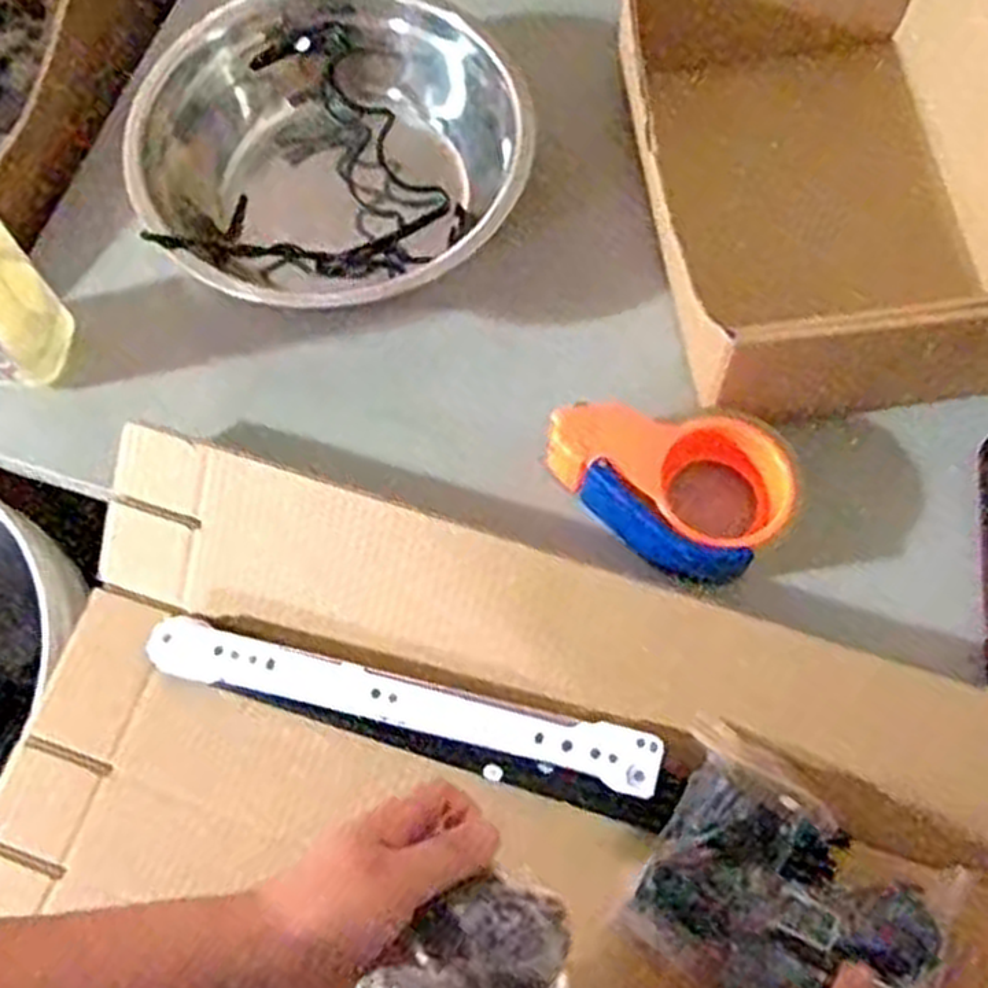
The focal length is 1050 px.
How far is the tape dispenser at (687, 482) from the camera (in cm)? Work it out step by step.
Opposite edges: (546, 466), (798, 493)
Real span: about 14.8 cm
Apparent span = sqrt((798 - 546)^2 + (493 - 466)^2) = 253 px
Depth = focal length * real span / apparent span = 1050 * 14.8 / 253 = 61.4 cm
